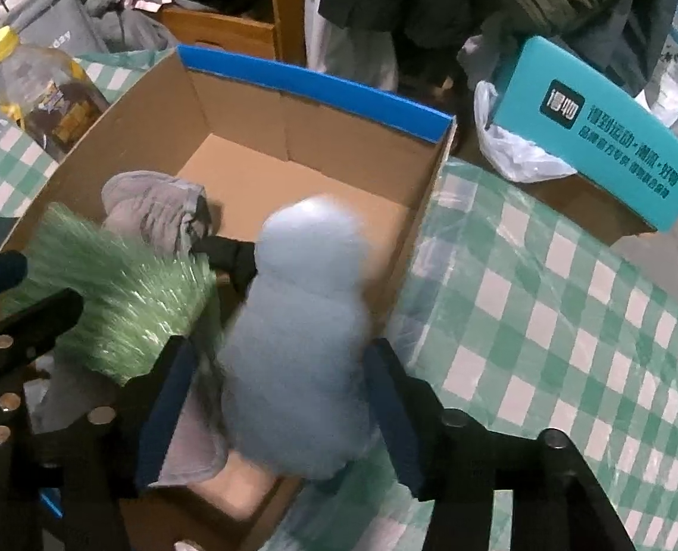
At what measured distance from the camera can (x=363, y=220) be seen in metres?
0.30

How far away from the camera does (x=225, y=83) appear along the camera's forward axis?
25.4 centimetres

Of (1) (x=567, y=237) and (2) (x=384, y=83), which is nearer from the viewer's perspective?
(1) (x=567, y=237)

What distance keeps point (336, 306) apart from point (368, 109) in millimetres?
147

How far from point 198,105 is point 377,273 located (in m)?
0.22

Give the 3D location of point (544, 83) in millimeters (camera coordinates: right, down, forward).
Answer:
(263, -223, 353)

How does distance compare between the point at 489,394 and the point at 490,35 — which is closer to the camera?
the point at 489,394

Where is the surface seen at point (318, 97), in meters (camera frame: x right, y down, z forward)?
(-0.011, -0.122, 0.231)

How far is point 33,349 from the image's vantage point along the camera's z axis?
91 mm

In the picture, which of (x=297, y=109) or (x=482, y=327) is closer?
(x=297, y=109)

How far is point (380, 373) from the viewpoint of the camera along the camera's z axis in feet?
0.36

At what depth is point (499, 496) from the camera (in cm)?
23.9

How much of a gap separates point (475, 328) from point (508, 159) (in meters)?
0.28

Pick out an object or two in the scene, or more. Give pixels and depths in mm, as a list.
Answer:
- blurred pale-blue fluffy sock [301, 345]: 139 mm

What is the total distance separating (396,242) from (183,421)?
204 millimetres

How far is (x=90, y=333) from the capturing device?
154 millimetres

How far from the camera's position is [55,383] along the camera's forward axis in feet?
0.50

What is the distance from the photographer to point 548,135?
15.61 inches
